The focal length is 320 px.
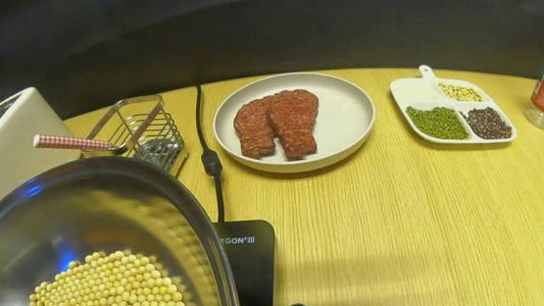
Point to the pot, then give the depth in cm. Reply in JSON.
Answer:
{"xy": [85, 225], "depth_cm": 19.6}

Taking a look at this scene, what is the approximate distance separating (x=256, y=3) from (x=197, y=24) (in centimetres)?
9.6

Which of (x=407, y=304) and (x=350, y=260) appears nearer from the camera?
(x=407, y=304)

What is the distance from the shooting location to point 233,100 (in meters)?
0.446

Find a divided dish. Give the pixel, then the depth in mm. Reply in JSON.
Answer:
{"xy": [454, 117], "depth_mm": 379}

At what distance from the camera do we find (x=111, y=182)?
18.1 centimetres

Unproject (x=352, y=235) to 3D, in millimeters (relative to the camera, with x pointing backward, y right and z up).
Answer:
(-282, 77, -87)

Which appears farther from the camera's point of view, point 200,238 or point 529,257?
point 529,257

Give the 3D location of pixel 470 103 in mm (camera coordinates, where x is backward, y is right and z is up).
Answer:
(-398, 288, 102)

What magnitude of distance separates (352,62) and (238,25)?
198 mm

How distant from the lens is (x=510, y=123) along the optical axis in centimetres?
35.3

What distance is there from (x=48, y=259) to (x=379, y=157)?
357mm

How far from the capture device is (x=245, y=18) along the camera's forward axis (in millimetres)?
455

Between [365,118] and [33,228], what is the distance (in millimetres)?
381

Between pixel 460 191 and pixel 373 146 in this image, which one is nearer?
pixel 460 191

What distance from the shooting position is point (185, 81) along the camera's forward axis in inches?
21.52

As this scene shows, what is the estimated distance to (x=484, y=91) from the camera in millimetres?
441

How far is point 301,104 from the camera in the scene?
1.381 feet

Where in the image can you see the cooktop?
(247,259)

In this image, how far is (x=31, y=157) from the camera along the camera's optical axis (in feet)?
1.077
